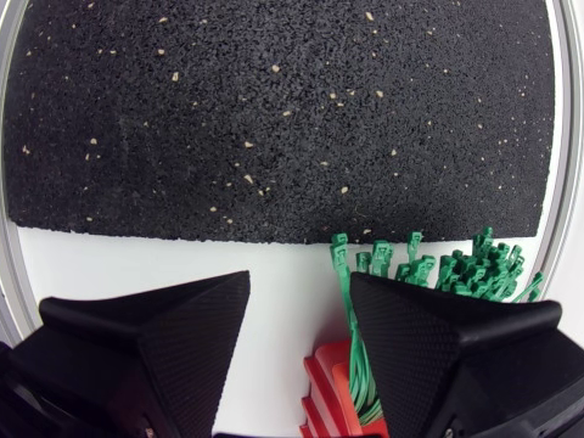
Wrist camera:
Looking at this photo, what's the depth of the spot at pixel (236, 121)?
Answer:
Approx. 0.154 m.
Length of the straight line joining the spot at pixel (366, 169) and the spot at pixel (326, 386)?
Answer:
Approx. 0.177 m.
If I'm looking through this camera, how far away is the spot at pixel (219, 60)?
Answer:
Approx. 0.139 m.
Find the depth of the spot at pixel (404, 299).
Answer:
Approx. 0.075 m.
Which is further off, the spot at pixel (326, 386) or the spot at pixel (83, 129)?
Answer:
The spot at pixel (326, 386).
Where along the depth axis is the spot at pixel (366, 169), counting from the camera?
Answer:
Approx. 0.185 m.
Taking depth into account, what's the distance between the spot at pixel (234, 389) and the spot at pixel (219, 60)?
Answer:
Approx. 0.280 m.
Need depth of the spot at pixel (234, 389) from the camera.
Answer:
Approx. 0.234 m.
